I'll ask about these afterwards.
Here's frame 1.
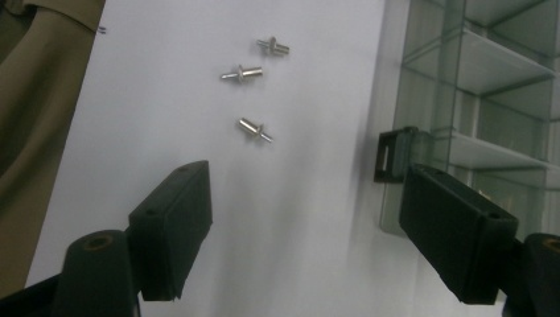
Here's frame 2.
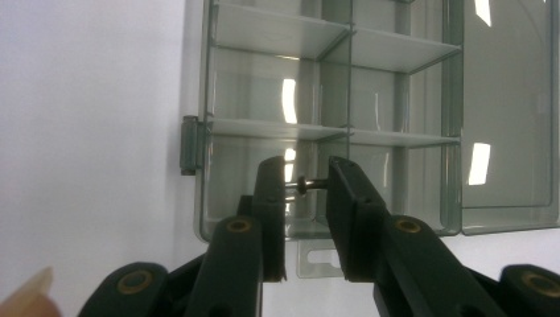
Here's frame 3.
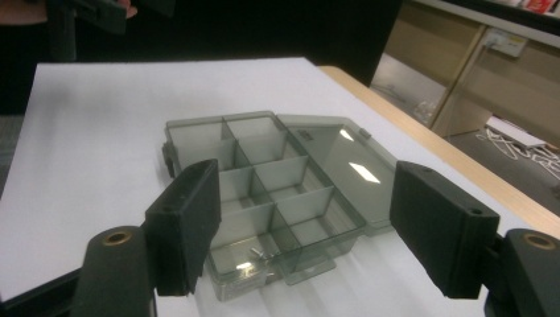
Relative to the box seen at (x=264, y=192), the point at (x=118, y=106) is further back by 14.1 cm.
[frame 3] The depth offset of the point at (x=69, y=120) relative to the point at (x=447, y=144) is -12.1 cm.
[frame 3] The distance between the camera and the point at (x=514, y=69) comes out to 121.4 cm.
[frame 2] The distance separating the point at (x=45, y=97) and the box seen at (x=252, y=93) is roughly 9.8 cm.
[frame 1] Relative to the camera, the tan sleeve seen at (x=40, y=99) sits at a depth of 13.7 cm.
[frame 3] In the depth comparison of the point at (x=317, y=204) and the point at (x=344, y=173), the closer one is the point at (x=317, y=204).
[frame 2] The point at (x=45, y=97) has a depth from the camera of 13.3 cm.
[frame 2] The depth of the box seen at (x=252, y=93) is 15.6 cm.
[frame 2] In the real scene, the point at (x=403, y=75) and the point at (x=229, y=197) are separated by 13.0 cm, point to point.
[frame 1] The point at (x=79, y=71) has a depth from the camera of 14.2 cm.
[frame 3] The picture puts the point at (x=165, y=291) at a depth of 7.2 cm.
